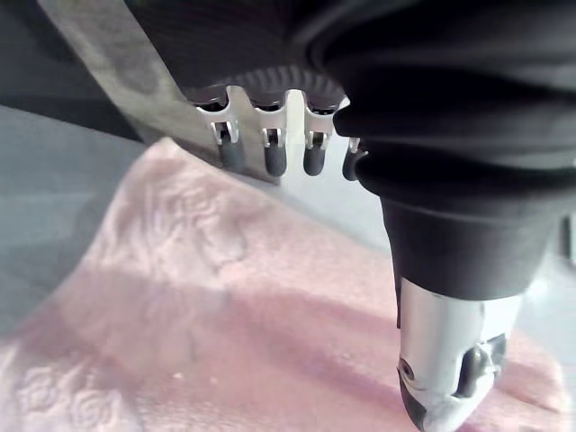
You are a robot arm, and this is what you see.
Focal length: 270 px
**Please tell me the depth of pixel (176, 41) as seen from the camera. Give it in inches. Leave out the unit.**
2.8

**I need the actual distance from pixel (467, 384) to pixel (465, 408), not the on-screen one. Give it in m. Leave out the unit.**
0.012

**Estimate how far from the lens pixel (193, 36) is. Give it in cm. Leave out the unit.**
6.9

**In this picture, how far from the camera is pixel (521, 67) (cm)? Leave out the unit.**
4.2

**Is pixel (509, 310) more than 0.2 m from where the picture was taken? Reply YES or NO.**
NO.

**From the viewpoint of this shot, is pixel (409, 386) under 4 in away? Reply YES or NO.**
YES.

